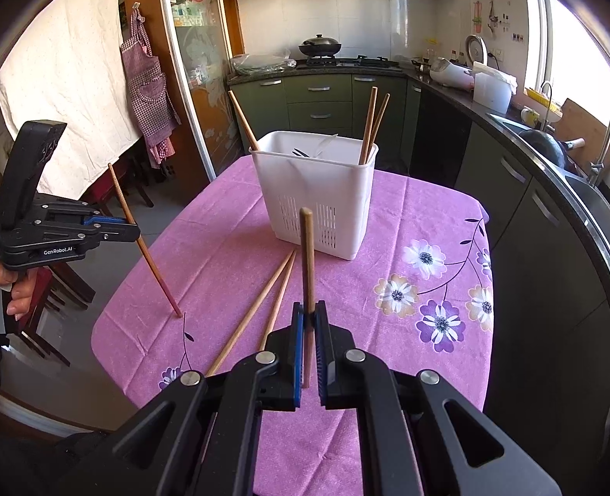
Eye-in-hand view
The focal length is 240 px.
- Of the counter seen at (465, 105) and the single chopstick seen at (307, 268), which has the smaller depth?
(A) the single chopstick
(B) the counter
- A
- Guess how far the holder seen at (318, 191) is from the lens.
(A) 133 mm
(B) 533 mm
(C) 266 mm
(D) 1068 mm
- C
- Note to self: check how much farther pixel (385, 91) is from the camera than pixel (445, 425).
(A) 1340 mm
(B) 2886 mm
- A
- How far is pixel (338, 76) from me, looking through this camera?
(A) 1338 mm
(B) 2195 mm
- A
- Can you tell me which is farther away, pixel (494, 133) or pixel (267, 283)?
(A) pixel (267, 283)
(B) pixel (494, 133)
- B
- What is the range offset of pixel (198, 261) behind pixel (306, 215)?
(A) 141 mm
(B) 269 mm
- B
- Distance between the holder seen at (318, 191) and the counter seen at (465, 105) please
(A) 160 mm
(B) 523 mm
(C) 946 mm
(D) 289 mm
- C
